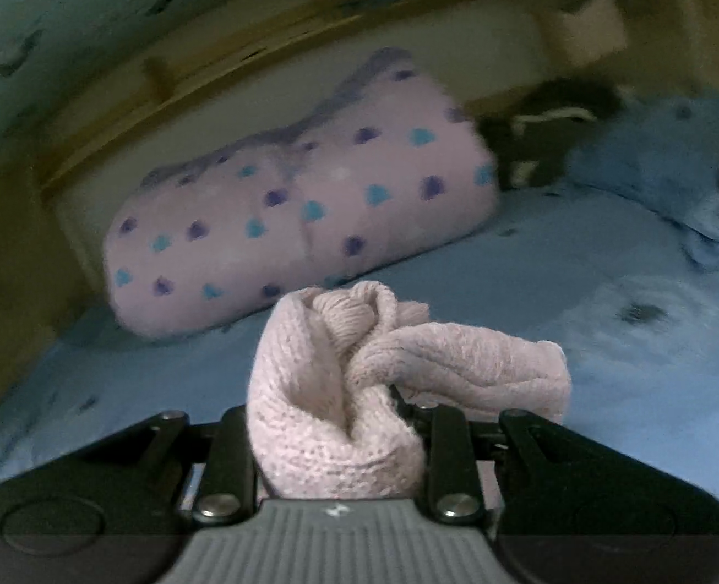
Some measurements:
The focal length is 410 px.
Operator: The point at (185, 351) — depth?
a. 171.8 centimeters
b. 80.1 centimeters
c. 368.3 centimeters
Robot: b
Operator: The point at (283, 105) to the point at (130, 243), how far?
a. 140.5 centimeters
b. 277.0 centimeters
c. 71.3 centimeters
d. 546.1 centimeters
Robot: c
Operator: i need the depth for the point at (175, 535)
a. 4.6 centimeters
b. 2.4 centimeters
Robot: a
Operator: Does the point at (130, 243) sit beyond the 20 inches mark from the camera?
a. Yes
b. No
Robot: a
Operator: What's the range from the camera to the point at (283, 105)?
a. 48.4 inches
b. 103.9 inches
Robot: a
